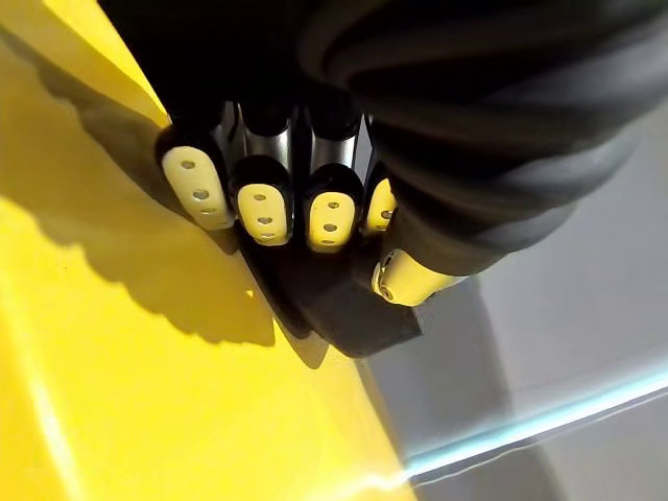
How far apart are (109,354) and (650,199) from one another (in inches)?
41.44

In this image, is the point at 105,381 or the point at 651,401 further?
the point at 651,401

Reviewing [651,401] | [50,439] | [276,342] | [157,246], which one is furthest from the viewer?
[651,401]

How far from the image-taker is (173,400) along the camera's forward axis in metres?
0.077

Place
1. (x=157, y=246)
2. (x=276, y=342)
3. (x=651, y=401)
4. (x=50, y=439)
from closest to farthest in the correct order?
(x=50, y=439) < (x=157, y=246) < (x=276, y=342) < (x=651, y=401)

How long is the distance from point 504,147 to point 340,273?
7.9cm

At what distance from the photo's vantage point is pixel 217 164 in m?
0.086

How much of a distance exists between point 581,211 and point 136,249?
0.927 m

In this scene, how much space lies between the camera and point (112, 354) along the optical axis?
8.5 cm

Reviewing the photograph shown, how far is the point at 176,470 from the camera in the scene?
91mm

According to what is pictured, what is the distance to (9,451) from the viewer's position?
43 millimetres

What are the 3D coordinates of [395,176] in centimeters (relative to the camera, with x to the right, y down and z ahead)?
(1.2, -1.9, 7.1)

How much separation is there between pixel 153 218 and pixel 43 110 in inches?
1.57

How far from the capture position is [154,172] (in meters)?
0.110

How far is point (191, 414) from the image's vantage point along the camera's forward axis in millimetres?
71

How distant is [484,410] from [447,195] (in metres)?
0.856

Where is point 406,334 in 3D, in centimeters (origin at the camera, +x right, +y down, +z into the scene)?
(2.8, 3.1, 13.4)

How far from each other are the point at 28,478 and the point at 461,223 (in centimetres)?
10.5

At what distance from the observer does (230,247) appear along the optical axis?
0.126m

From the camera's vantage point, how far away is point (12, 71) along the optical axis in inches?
3.31

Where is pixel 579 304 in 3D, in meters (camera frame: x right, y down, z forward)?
(0.569, 0.101, 0.749)

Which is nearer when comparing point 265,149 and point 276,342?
point 265,149

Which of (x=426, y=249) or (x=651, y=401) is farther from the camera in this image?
(x=651, y=401)
